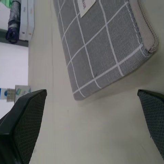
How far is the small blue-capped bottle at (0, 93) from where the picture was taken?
About 51.1 centimetres.
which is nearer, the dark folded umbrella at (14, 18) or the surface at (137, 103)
The surface at (137, 103) is closer.
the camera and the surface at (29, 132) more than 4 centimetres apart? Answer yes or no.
yes
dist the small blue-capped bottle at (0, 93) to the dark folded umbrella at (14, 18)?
Straight line: 31.3 centimetres.
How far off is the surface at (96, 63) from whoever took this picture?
Roughly 12.9 centimetres from the viewpoint.
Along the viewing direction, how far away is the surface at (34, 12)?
Maybe 57.6 centimetres.
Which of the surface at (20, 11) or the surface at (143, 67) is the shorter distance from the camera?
The surface at (143, 67) is nearer.
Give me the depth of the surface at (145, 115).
Its depth is about 8.9 centimetres.
